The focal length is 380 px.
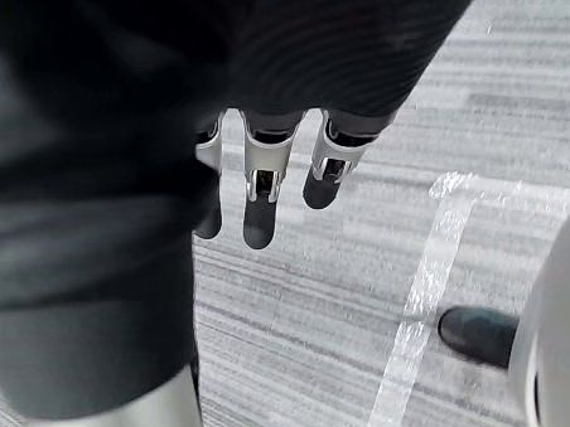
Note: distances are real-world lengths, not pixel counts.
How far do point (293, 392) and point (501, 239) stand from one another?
34.9 cm

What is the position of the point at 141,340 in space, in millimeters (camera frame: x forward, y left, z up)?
(52, 21, -19)

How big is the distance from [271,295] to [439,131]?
1.105 feet

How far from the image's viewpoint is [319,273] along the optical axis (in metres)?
0.584

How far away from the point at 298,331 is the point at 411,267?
0.614ft

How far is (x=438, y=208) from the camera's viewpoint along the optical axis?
0.554 metres

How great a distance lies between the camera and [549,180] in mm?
521

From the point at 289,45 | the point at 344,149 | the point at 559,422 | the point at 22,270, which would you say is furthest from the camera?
the point at 559,422

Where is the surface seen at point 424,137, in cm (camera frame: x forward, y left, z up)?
(58.4, -19.3, 10.3)

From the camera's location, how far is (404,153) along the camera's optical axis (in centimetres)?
58.8

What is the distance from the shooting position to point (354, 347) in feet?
1.781

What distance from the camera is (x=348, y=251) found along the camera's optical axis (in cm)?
57.8

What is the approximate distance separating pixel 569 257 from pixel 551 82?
45.2 centimetres

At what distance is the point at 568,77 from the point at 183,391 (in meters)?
0.639

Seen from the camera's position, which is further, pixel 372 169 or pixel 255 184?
pixel 372 169

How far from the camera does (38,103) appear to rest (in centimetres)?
3.7

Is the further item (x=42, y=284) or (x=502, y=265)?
(x=502, y=265)

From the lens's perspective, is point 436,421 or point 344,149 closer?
point 344,149

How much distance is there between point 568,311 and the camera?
7.06 inches

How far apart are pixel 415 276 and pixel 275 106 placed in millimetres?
497

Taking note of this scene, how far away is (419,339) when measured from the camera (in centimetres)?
52.0

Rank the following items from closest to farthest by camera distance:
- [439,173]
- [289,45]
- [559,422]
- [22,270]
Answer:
1. [22,270]
2. [289,45]
3. [559,422]
4. [439,173]

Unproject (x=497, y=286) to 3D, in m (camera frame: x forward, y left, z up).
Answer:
(0.507, -0.262, -0.094)
